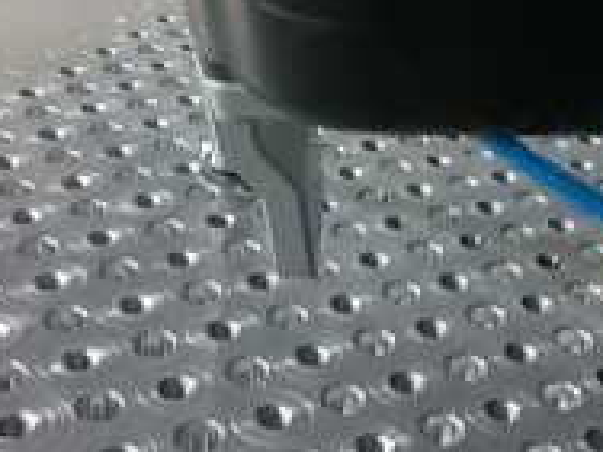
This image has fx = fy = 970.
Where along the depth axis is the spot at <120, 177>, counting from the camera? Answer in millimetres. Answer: Somewhere near 261 millimetres.
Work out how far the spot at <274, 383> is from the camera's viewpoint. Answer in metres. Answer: It's 0.193 metres away.
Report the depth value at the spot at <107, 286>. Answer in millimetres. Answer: Roughly 217 millimetres from the viewpoint.
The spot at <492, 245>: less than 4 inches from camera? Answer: no
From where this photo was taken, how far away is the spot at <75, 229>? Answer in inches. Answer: Looks like 9.3 inches.
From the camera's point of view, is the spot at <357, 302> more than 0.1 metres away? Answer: yes
